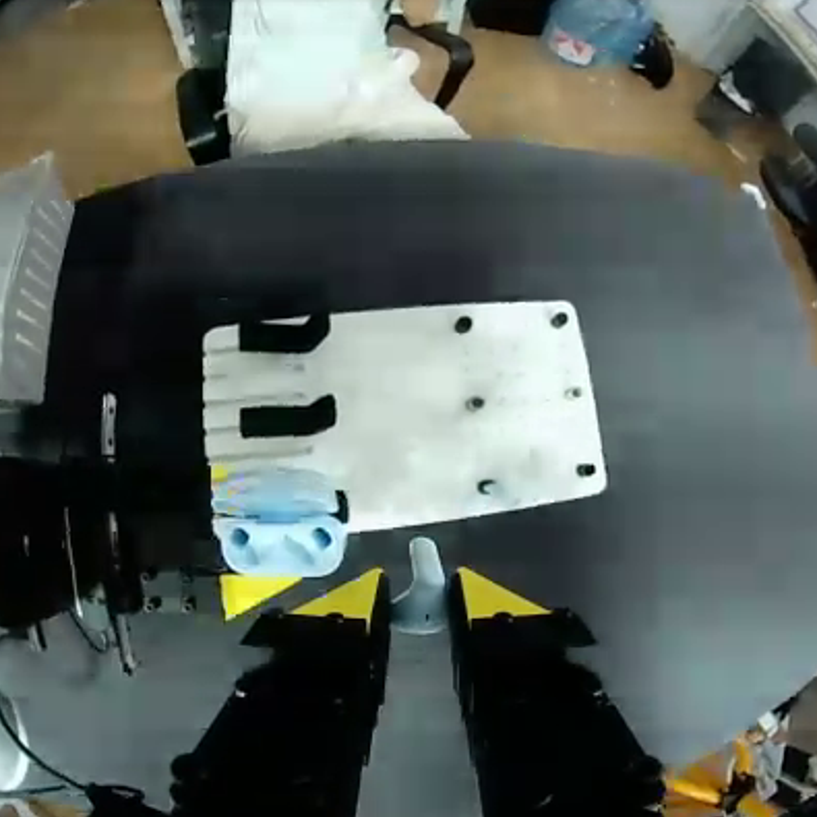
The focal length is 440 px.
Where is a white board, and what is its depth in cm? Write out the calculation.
Pixel: (470, 422)
Opposite edges: (389, 311), (413, 525)
Size in the image = √((413 − 389)² + (525 − 311)²) = 215 px
True size ≈ 15.8 cm
Depth = focal length × true size / size in the image = 440 × 15.8 / 215 = 32.3 cm
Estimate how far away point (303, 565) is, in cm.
15.8
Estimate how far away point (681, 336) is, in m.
0.366
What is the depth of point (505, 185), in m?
0.365
